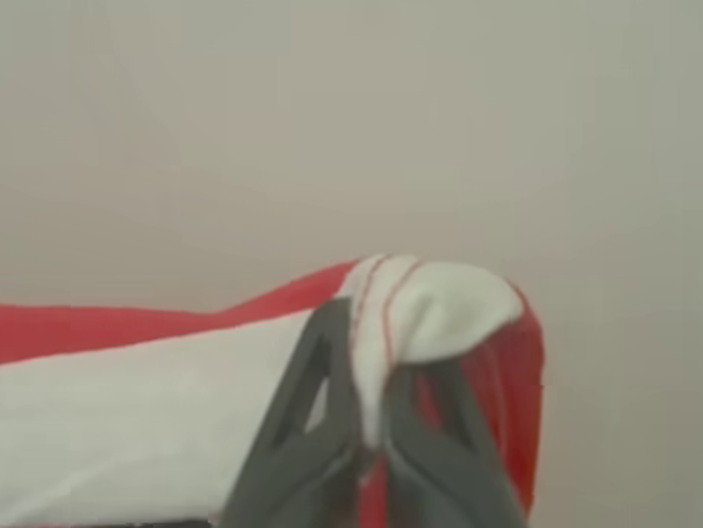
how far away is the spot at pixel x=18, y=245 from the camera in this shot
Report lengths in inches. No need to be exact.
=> 12 inches
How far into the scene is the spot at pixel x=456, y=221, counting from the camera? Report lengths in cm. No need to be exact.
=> 24 centimeters
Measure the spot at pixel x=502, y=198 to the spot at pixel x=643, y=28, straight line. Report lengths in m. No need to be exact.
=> 0.06 meters
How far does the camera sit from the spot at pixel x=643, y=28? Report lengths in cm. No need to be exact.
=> 21 centimeters
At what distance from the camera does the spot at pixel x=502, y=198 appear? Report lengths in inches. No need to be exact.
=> 9 inches
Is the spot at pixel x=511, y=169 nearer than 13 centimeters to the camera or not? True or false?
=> false
